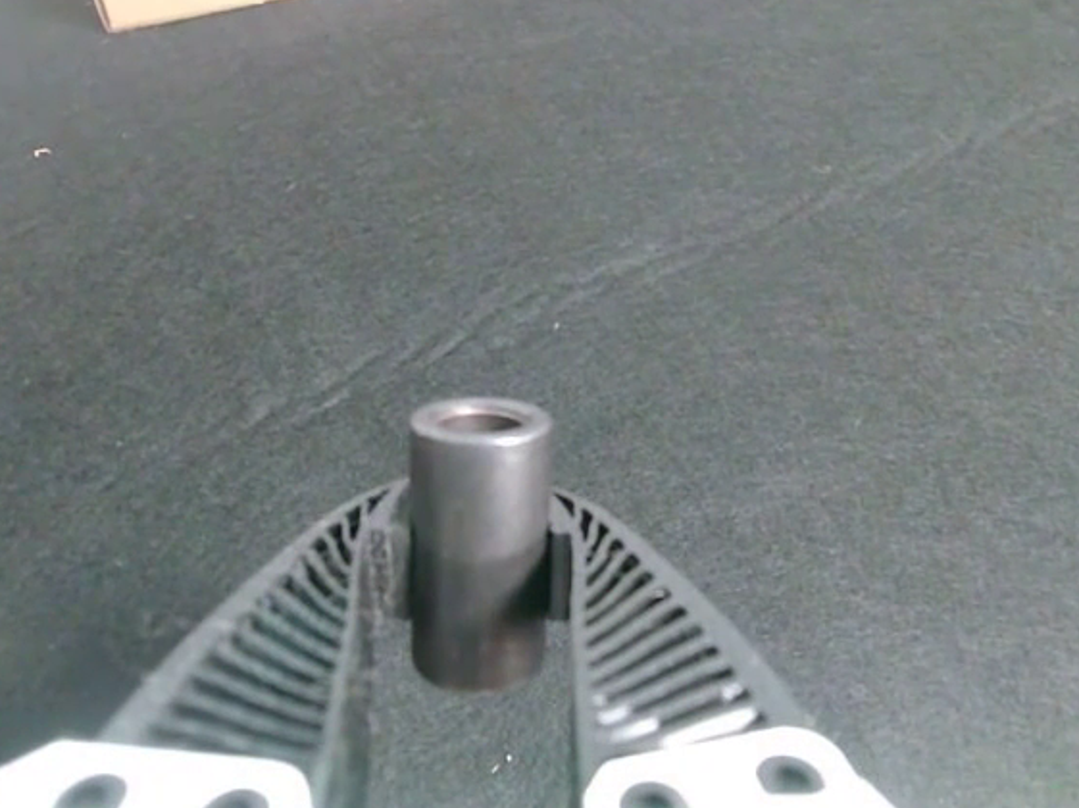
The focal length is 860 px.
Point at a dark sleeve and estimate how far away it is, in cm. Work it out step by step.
Location: (481, 462)
Edge pixels: (478, 399), (478, 689)
Span in pixels = 689 - 399 = 290 px
Physical span ~ 4.1 cm
Distance from the camera = focal length * physical span / span in pixels = 860 * 4.1 / 290 = 12.2 cm
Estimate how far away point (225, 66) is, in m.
0.337
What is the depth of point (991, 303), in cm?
29.8
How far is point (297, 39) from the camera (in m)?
0.350
